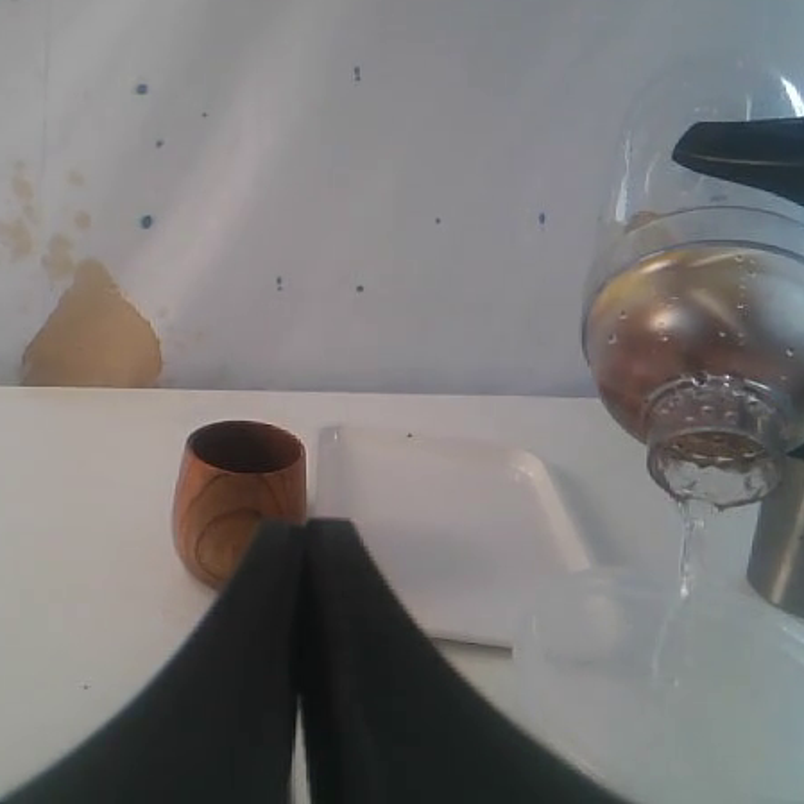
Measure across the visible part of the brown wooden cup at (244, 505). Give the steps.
Real size ≈ 6.1 cm
Edge pixels: (174, 505), (305, 505)
Size in pixels = 305 - 174 = 131 px
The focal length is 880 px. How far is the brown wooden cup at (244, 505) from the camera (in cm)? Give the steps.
Distance from the camera = focal length * real size / size in pixels = 880 * 6.1 / 131 = 41.0 cm
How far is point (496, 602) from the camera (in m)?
0.43
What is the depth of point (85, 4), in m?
0.55
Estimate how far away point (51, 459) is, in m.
0.52
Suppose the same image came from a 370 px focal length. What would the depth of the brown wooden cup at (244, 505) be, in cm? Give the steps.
Distance from the camera = focal length * real size / size in pixels = 370 * 6.1 / 131 = 17.2 cm
